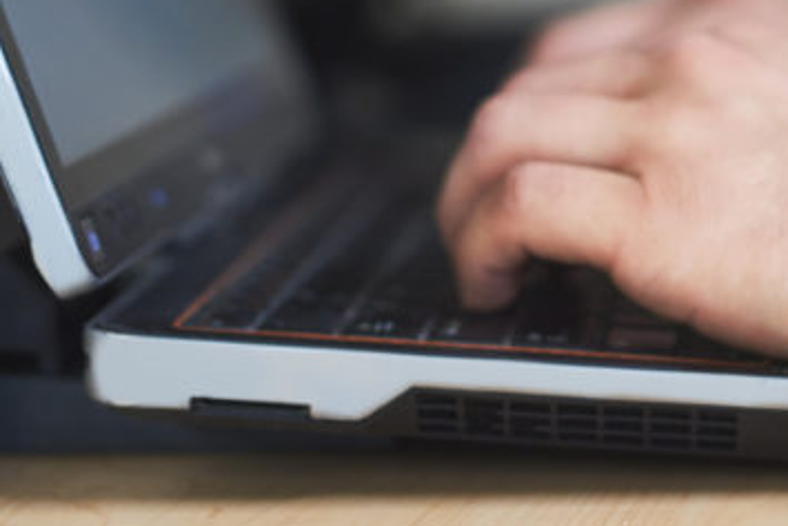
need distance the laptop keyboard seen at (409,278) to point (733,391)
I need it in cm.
11.9 cm
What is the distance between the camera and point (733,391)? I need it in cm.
56.2 cm
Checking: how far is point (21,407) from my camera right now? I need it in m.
0.602 m
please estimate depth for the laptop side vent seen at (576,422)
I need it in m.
0.567 m
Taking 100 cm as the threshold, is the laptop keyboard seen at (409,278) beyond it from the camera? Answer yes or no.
No
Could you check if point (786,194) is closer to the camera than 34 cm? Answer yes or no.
No
